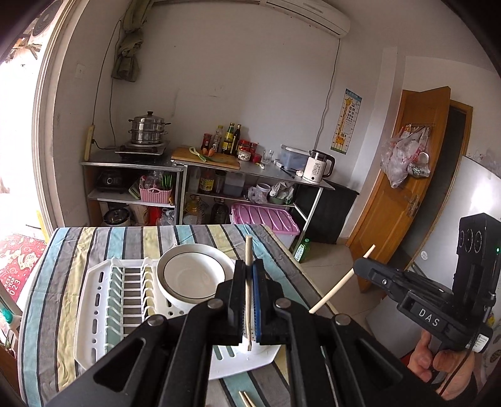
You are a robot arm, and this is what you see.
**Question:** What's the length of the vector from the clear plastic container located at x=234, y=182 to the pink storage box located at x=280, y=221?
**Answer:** 49.4 centimeters

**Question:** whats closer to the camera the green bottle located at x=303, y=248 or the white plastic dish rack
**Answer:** The white plastic dish rack

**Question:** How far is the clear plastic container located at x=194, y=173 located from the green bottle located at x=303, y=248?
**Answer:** 109.1 centimeters

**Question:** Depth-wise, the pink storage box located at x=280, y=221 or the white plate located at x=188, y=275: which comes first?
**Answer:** The white plate

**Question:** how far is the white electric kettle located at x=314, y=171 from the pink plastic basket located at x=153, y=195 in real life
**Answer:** 112.2 centimeters

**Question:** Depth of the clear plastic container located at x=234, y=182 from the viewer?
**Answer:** 155.9 centimeters

